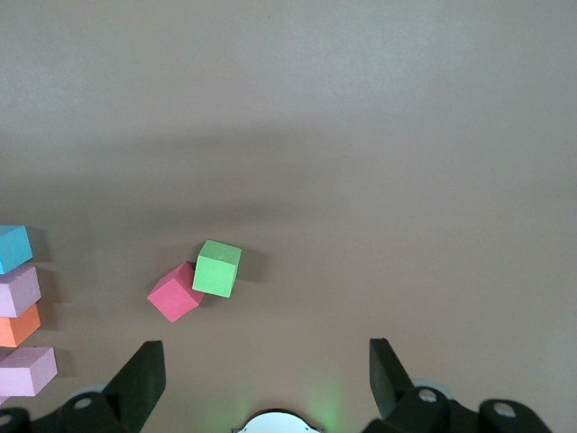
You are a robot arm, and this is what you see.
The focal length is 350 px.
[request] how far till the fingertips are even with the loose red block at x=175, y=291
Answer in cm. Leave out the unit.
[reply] 37.0
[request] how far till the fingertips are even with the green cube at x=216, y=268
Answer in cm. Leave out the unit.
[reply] 35.9
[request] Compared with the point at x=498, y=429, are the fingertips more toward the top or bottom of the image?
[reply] top
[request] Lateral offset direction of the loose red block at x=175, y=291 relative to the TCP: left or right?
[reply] left
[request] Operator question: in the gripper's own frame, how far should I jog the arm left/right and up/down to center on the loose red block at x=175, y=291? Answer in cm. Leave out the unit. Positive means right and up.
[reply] (-16.5, -9.8)
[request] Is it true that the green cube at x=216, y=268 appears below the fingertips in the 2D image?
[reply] no
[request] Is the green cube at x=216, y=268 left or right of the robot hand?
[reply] left
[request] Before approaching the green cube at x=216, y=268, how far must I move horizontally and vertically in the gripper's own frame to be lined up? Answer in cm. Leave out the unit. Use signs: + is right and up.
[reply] (-9.7, -5.8)
